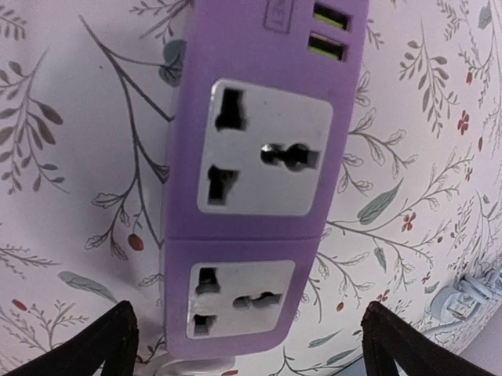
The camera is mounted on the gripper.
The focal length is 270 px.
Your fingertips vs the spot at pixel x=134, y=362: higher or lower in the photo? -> Higher.
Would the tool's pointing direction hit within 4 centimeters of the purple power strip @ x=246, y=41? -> No.
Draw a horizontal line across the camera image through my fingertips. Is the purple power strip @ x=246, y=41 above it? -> Yes.
